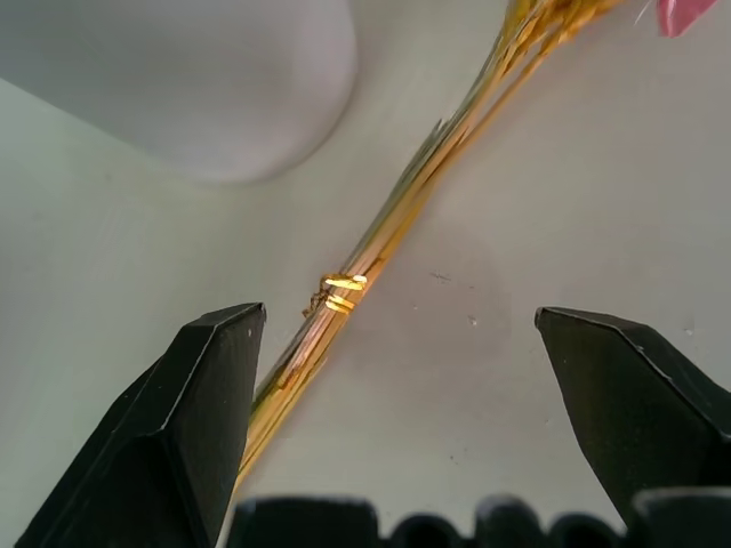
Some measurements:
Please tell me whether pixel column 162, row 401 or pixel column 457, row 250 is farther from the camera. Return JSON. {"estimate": "pixel column 457, row 250"}
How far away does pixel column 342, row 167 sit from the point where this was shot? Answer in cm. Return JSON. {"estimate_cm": 15.2}
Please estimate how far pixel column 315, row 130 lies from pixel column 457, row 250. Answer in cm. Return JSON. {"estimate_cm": 6.2}
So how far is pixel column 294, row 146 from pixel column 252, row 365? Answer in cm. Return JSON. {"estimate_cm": 8.4}
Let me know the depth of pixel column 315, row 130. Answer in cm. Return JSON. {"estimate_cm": 15.1}
